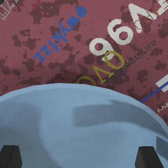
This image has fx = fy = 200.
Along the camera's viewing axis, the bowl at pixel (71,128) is 6.0 inches out.
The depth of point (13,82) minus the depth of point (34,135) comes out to -0.9 inches.
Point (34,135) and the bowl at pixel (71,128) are 1.2 inches apart.
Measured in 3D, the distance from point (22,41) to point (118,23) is 2.2 inches.
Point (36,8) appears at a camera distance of 4.3 inches.
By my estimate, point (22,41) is 4.7 inches from the camera.
